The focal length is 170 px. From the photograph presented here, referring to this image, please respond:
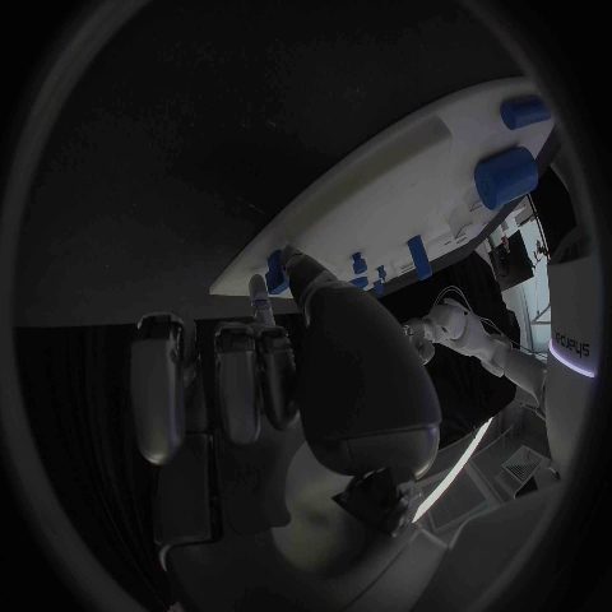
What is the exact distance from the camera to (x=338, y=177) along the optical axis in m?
0.086

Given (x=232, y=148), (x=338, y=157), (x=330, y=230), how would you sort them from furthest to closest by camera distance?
1. (x=330, y=230)
2. (x=338, y=157)
3. (x=232, y=148)

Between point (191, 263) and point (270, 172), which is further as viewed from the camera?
point (191, 263)

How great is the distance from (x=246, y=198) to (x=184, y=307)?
165 millimetres

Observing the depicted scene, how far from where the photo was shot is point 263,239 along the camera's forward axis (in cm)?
12.0

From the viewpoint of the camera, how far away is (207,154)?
60 mm

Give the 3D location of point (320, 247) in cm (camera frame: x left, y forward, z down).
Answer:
(-1.4, 12.5, -3.5)

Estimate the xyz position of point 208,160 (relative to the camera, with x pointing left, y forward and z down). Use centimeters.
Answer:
(4.4, 6.3, -5.5)

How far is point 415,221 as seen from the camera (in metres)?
0.123

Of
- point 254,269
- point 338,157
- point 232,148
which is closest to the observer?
point 232,148

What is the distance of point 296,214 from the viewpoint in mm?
104

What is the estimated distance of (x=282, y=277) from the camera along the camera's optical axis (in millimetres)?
129

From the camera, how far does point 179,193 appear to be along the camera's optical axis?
70 mm

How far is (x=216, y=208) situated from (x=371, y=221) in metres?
0.103

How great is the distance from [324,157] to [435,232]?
21.1 centimetres

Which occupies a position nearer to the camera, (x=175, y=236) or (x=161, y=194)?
(x=161, y=194)

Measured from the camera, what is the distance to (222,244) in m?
0.121

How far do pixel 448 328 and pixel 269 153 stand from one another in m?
0.502

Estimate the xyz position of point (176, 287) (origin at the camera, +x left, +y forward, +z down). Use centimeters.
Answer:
(12.5, 14.5, -1.5)

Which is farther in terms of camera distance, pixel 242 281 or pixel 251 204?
pixel 242 281

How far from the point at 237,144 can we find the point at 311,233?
60mm

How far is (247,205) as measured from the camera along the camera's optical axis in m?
0.098
